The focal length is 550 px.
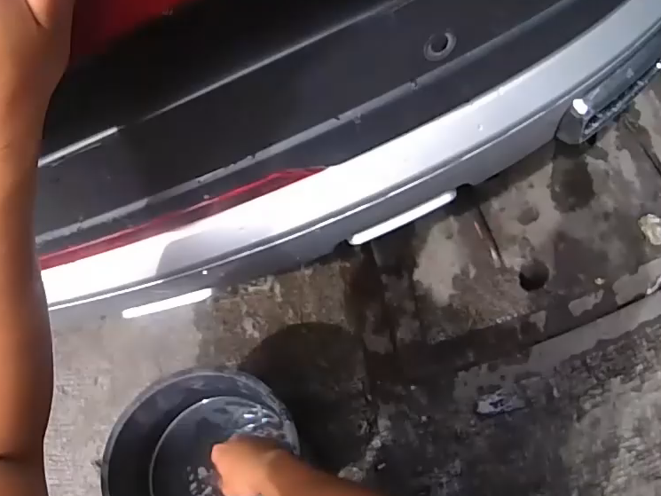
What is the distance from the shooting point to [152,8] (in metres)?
0.22

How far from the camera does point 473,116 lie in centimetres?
43.8

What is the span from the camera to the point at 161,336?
1.00 m

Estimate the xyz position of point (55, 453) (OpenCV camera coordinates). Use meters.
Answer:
(-0.508, 0.422, 0.922)

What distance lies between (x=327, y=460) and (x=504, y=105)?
1.952 ft

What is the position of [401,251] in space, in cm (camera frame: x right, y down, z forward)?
(12.8, 0.8, 97.7)

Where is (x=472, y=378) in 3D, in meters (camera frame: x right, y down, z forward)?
(0.230, 0.205, 0.830)

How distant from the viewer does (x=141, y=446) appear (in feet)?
2.33

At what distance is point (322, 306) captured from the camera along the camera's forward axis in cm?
95.3

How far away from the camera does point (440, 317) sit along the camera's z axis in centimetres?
90.1

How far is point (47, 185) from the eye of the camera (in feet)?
1.16

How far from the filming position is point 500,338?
85.3 cm

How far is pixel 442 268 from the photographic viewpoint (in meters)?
0.94
